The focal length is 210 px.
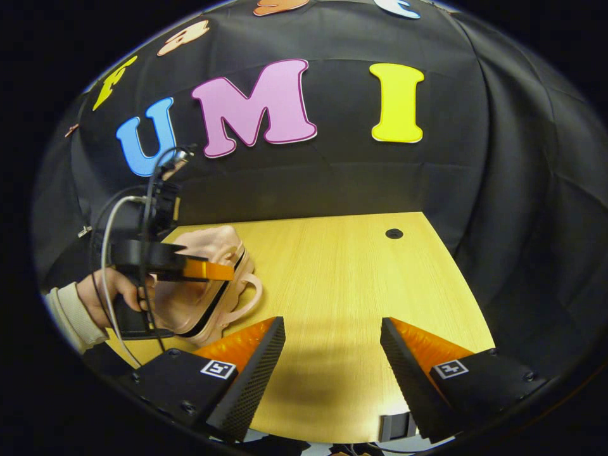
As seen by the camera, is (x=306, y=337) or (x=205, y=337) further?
(x=306, y=337)

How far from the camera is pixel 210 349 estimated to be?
8.8 cm

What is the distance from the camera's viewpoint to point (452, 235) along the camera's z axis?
2.228ft

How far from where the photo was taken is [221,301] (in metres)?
0.37

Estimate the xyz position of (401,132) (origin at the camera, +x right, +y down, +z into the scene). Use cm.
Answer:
(27.5, -32.5, 48.5)

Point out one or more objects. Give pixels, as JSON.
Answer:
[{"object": "cream knit sleeve cuff", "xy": [67, 311]}]

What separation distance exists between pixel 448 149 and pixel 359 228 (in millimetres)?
434

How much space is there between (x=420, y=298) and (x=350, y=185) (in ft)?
1.41

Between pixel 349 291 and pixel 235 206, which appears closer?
pixel 349 291

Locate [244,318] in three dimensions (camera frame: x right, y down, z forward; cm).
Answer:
(-13.9, 22.9, 40.2)

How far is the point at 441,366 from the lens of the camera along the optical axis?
2.10 inches

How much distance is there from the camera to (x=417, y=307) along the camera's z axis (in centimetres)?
34.4

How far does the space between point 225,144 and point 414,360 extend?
0.66 m

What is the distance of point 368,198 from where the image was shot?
64.5cm

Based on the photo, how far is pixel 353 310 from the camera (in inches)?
14.96

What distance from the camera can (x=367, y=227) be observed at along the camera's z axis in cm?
63.4

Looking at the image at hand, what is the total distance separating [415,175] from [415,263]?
0.33m
